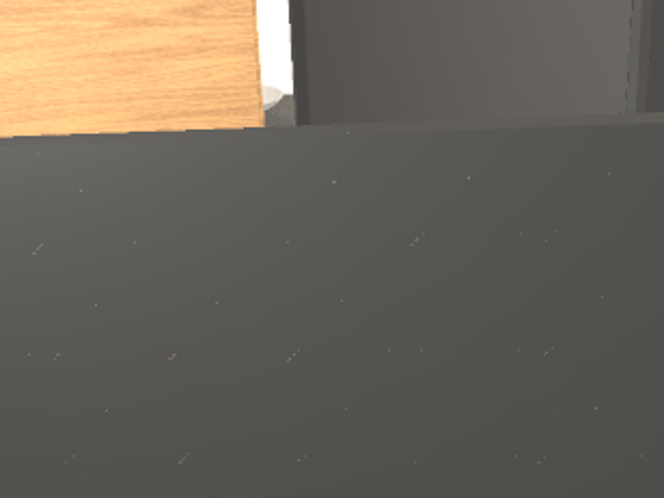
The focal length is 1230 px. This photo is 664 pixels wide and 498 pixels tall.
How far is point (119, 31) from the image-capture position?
1.126m

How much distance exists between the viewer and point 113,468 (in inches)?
34.59

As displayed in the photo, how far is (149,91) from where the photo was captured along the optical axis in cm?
115.3

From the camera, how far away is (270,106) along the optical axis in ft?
5.687

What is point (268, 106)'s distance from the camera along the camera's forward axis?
1727 millimetres

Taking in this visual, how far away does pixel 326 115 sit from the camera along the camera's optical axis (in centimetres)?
126.7

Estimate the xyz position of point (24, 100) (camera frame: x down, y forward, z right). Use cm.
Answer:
(-14.0, 113.8, -28.8)

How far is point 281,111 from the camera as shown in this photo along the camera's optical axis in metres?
1.750

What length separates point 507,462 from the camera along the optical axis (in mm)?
862

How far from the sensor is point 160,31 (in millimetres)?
1132
